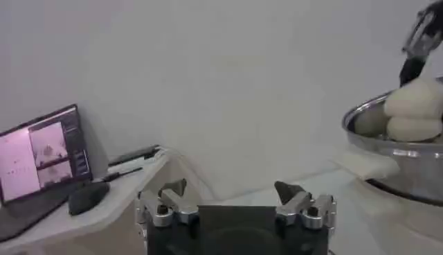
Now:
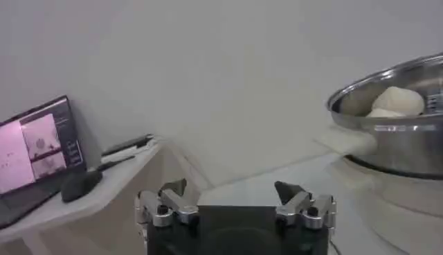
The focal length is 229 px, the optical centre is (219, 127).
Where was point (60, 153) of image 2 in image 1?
[67, 162]
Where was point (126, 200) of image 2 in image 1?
[130, 211]
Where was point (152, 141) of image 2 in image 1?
[160, 152]
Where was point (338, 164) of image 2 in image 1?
[356, 186]
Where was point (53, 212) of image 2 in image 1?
[60, 225]
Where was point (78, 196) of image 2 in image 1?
[86, 209]
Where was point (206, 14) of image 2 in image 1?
[218, 28]
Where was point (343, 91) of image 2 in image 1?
[358, 109]
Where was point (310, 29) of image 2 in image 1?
[322, 44]
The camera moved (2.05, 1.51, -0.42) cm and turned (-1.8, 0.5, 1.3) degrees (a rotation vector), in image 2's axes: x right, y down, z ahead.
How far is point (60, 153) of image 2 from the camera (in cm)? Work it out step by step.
Match in image 1: (67, 162)
Lens distortion: small
Without the rotation = (67, 162) rotated by (1.8, -0.5, -1.3) degrees = (66, 158)
Shift in x = 66 - 60 = 6 px, too small to triangulate
Estimated depth: about 72.5 cm
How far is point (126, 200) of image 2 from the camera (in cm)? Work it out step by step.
Match in image 1: (130, 211)
Lens distortion: small
Without the rotation = (130, 211) rotated by (1.8, -0.5, -1.3) degrees = (131, 205)
Shift in x = 131 - 126 = 5 px, too small to triangulate
Estimated depth: about 80.6 cm
